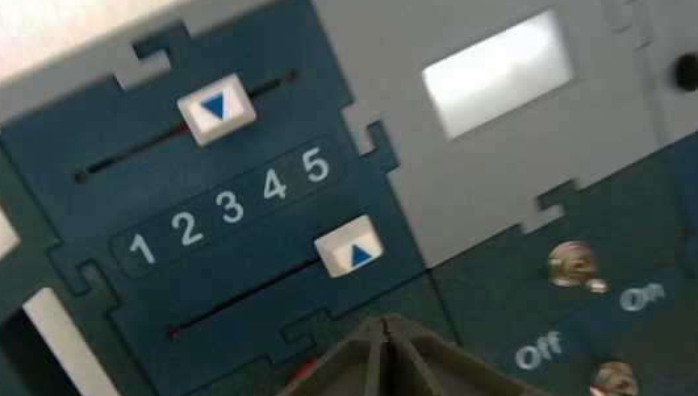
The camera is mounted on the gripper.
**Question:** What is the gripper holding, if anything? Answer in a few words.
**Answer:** Nothing that can be seen

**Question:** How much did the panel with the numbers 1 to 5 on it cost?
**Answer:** I can't tell its price from the photo.

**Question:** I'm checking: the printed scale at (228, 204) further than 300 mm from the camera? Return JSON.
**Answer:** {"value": false}

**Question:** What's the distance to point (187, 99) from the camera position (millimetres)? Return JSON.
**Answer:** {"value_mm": 162}

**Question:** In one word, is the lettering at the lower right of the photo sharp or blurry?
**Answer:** Blurry

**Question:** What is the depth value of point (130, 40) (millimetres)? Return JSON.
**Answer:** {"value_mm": 167}

